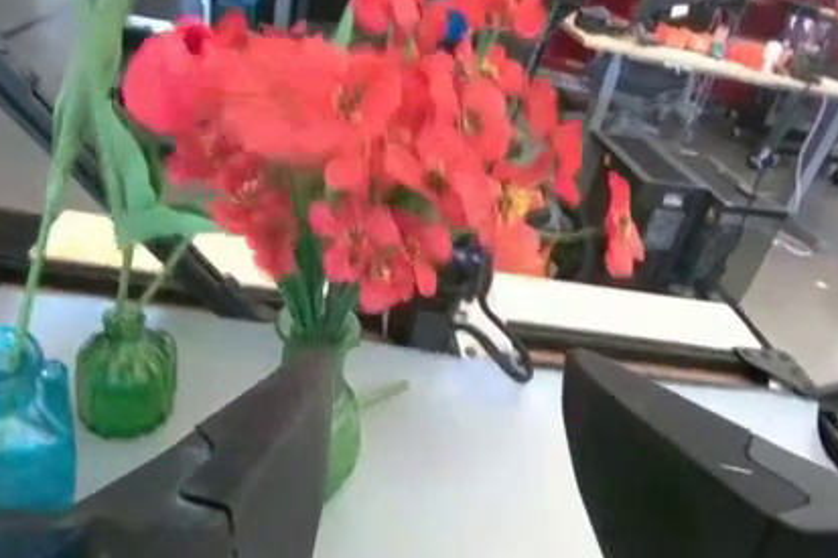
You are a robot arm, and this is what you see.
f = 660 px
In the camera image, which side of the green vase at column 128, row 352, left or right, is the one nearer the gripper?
Right.
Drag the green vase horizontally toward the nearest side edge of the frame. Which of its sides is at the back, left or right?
Right.
